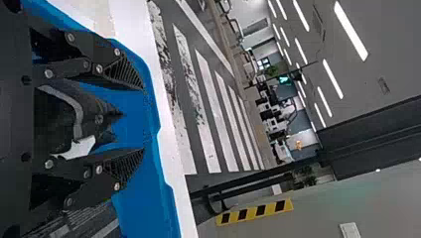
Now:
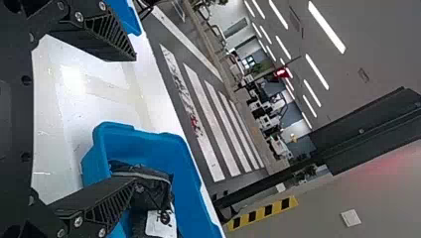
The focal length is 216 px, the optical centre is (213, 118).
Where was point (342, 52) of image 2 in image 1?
[363, 58]
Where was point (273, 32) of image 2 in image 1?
[293, 34]
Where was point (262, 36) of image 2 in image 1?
[281, 38]
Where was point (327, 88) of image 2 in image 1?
[341, 97]
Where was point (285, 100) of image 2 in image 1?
[295, 106]
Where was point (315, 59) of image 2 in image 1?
[332, 65]
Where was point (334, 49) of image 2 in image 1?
[355, 55]
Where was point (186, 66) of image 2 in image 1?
[197, 53]
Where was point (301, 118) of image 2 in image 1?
[309, 127]
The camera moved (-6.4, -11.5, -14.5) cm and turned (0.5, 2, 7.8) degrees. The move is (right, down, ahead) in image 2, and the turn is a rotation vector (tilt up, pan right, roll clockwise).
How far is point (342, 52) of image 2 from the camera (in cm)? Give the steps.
In image 1: (363, 58)
Lens distortion: small
With the camera's turn undone = (363, 58) rotated by (-0.5, -2, -7.8) degrees = (343, 43)
Disparity in y = 43 - 52 = -9 px, too small to triangulate
Estimated depth ~ 410.5 cm
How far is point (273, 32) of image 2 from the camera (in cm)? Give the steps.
In image 1: (293, 34)
Lens distortion: small
With the camera's turn undone = (293, 34) rotated by (-0.5, -2, -7.8) degrees = (273, 28)
Disparity in y = 28 - 32 = -4 px, too small to triangulate
Estimated depth ~ 762.8 cm
